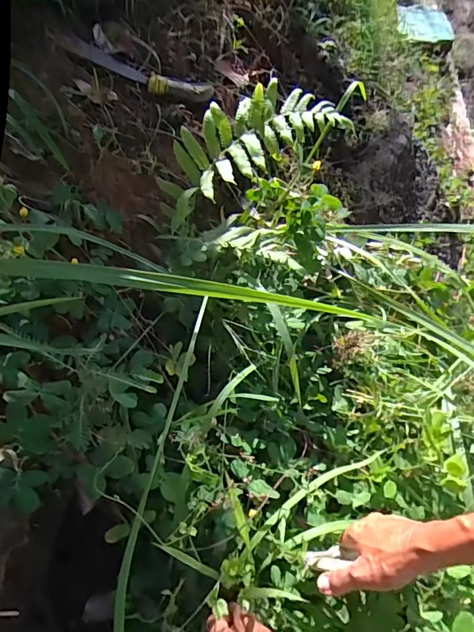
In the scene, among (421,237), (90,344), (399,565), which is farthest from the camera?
(421,237)

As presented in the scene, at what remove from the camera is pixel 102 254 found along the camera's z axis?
53.8cm

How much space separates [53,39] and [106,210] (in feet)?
1.25

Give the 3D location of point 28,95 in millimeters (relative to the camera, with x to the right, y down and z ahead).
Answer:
(-288, -305, 611)

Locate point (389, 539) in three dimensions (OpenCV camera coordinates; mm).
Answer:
(144, 211, 418)

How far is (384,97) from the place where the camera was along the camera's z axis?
5.100 feet

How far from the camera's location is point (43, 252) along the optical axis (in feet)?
1.45

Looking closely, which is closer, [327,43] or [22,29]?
[22,29]

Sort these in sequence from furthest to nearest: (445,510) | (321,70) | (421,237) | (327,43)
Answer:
(327,43) > (321,70) > (421,237) > (445,510)

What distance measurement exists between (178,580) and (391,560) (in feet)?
0.80

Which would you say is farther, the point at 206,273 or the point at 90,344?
the point at 206,273

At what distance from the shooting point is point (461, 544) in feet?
1.20

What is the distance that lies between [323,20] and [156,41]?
3.346 feet

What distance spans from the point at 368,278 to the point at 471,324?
0.834ft

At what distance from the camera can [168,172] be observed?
0.68 metres

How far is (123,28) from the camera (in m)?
0.80

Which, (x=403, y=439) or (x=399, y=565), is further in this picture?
(x=403, y=439)

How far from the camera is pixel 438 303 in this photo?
81.5 centimetres

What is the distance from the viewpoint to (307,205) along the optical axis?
612mm

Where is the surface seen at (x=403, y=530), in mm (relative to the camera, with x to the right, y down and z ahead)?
(160, 206, 426)

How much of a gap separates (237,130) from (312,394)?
38.4cm

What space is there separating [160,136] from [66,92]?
0.505 feet

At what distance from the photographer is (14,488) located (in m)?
0.35
